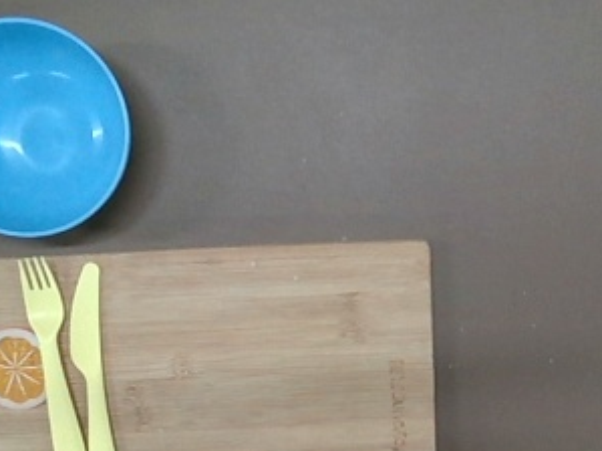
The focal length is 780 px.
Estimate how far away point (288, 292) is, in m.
0.547
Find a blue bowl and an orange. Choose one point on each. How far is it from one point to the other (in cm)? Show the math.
Blue bowl: at (21, 123), depth: about 52.4 cm
Orange: at (11, 375), depth: about 54.7 cm
Difference in the image plane: about 17.2 cm
Depth difference = 54.7 - 52.4 = 2.3 cm
Straight-line distance = sqrt(difference in the image plane^2 + depth difference^2) = sqrt(17.2^2 + 2.3^2) = 17.4 cm
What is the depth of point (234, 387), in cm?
55.6
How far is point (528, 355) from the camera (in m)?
0.574
